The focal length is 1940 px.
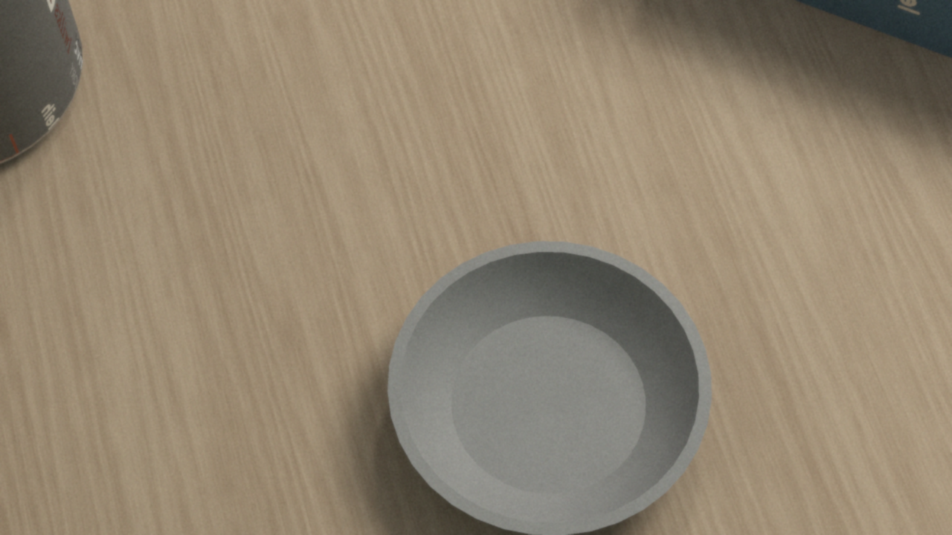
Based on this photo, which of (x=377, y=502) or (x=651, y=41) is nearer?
(x=377, y=502)

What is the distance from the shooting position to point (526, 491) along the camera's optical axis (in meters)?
0.459

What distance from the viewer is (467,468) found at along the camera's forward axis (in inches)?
18.13

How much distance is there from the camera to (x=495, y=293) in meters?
0.479

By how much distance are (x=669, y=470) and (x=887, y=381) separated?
0.065 meters

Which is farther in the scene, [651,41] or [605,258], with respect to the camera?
[651,41]

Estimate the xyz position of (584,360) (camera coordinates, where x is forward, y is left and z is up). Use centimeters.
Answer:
(47.6, -2.6, -2.3)

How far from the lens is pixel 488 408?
0.470 m

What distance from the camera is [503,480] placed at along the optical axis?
0.461 meters

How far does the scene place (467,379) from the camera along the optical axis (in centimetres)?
47.3

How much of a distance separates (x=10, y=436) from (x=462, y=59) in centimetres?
15.5

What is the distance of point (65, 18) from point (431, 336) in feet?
0.415

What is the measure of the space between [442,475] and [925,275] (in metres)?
0.135

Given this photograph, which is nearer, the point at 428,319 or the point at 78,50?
the point at 428,319

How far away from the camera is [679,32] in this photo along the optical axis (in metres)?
0.526

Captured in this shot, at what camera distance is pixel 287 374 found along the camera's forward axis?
0.479 m

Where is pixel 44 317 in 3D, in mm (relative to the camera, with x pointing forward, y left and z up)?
(487, 108, -13)
